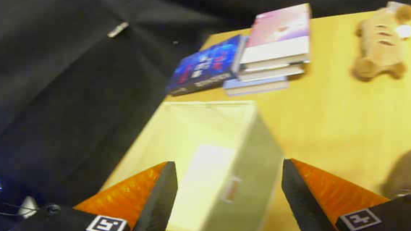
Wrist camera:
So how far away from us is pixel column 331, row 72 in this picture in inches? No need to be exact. The depth is 20 inches.
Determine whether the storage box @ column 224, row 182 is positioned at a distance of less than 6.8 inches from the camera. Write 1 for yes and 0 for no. 0
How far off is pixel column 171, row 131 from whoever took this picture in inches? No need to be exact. Roughly 18 inches from the viewpoint.
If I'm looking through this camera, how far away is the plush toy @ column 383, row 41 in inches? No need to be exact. The camera is 15 inches from the plush toy @ column 383, row 41.
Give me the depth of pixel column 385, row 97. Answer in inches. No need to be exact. Close to 15 inches.
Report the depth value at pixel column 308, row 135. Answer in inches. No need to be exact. 17 inches from the camera.
